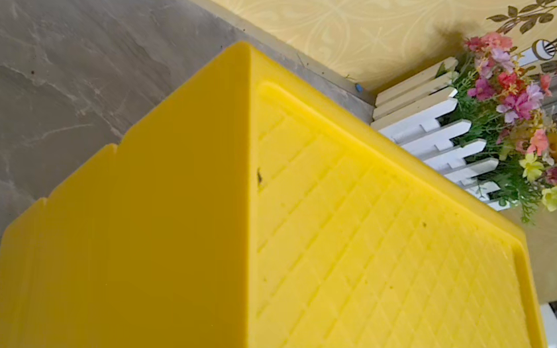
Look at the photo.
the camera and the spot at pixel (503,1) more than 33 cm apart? Yep
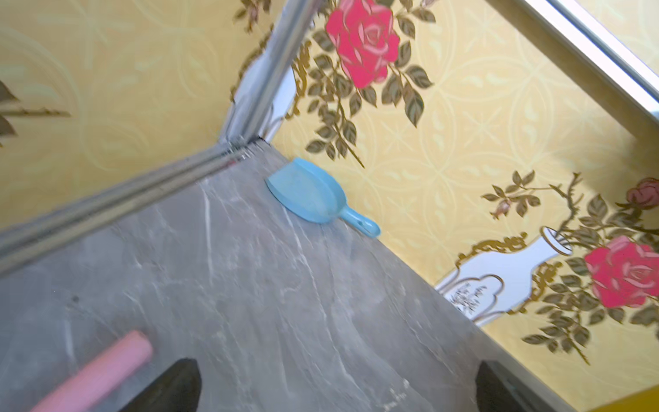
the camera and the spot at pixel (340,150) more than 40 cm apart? Yep
